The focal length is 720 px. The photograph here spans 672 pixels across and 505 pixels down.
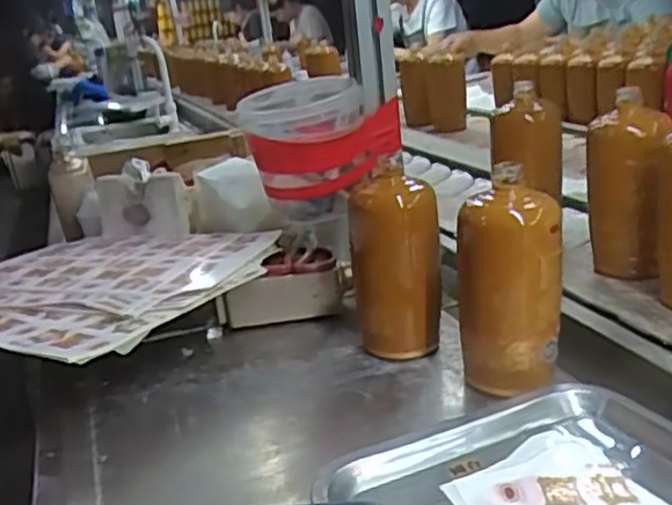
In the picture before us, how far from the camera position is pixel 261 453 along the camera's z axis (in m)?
0.564

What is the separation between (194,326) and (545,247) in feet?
1.312

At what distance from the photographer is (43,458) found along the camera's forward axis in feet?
1.897

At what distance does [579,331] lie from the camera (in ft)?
2.100

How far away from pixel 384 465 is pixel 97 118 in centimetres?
256.6

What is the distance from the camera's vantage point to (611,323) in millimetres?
643

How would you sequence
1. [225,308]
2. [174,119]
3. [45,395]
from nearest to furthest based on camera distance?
[45,395] < [225,308] < [174,119]

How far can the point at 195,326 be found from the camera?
797 millimetres

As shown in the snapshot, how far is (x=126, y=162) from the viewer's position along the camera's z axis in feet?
3.767

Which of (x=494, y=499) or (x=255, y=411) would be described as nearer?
(x=494, y=499)

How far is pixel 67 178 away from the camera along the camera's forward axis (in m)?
1.028

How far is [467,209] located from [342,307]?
262 millimetres

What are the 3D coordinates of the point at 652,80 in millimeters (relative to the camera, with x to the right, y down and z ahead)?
(652, -354, 1479)

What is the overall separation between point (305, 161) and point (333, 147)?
36 millimetres

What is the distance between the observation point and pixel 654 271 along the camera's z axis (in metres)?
0.743

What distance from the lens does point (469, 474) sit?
0.515 meters

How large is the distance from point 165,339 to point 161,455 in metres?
0.231

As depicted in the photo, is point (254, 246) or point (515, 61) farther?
point (515, 61)

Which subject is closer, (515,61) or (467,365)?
(467,365)

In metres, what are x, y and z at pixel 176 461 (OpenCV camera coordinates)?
(-0.127, 0.167, 0.574)

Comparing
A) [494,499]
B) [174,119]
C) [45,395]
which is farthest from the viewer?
[174,119]

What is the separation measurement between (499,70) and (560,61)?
250mm

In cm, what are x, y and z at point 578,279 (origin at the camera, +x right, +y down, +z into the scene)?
(26.9, 3.0, 79.7)
